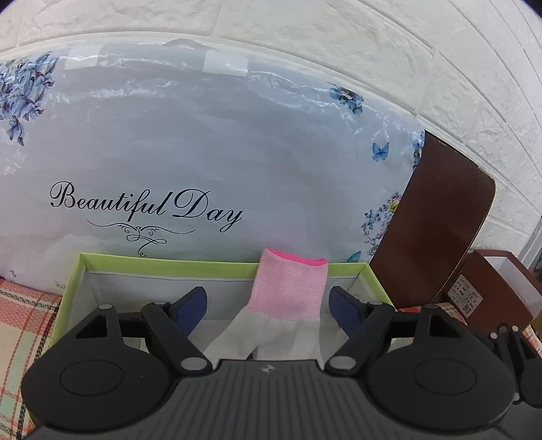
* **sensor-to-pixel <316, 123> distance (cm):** 17.3
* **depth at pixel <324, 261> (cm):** 24.2
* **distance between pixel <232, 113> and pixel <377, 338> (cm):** 15.7
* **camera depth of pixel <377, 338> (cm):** 7.0
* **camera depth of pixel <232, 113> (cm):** 15.9
